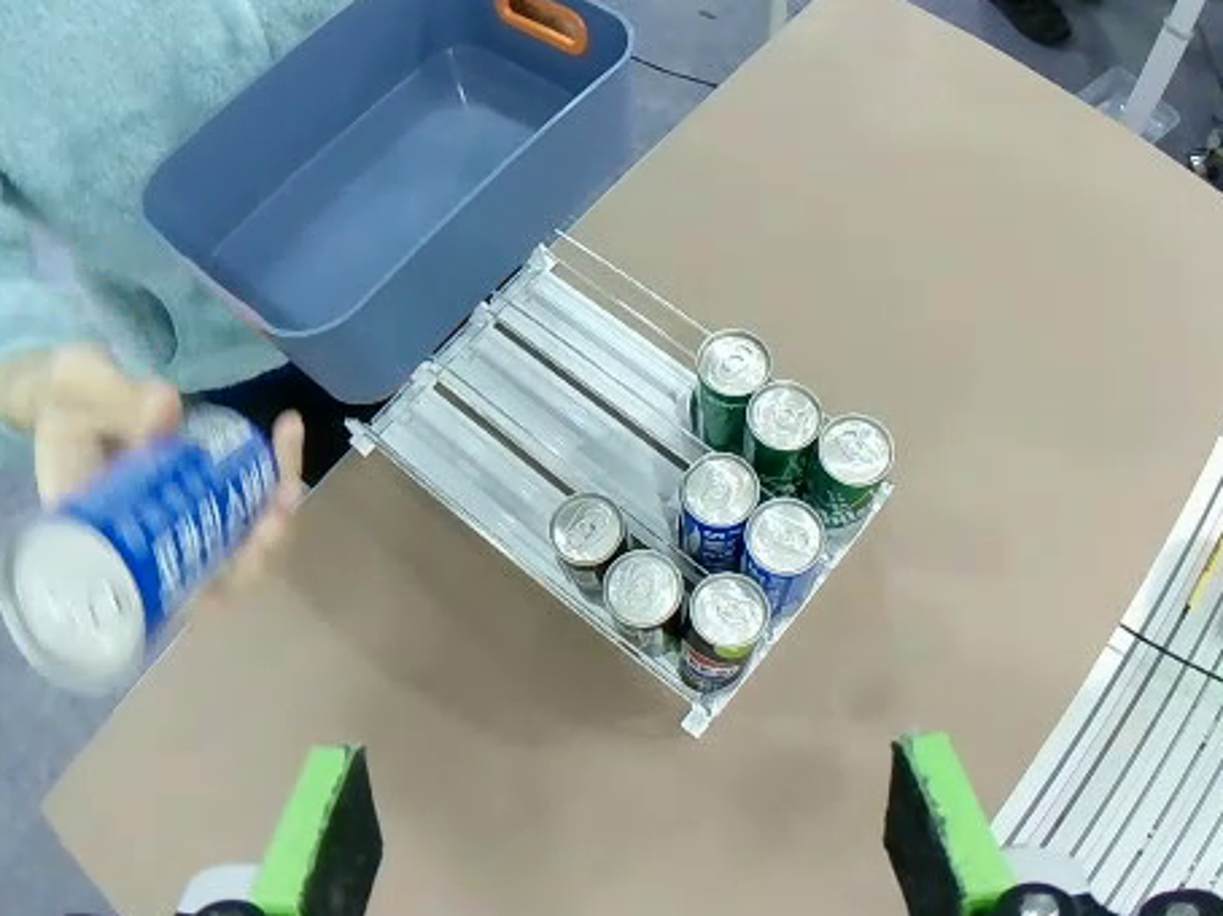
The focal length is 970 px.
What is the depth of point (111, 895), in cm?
66.5
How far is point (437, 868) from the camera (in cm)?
67.3
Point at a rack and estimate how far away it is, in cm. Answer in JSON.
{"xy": [556, 397], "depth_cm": 80.9}
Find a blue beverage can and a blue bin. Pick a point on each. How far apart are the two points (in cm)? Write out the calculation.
Blue beverage can: at (717, 497), depth ~ 62.3 cm
Blue bin: at (394, 168), depth ~ 64.8 cm
Gap across the image ~ 31.9 cm
Depth gap = 64.8 - 62.3 = 2.5 cm
Total distance = sqrt(gap across the image**2 + depth gap**2) = sqrt(31.9**2 + 2.5**2) = 32.0 cm
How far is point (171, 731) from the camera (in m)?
0.718
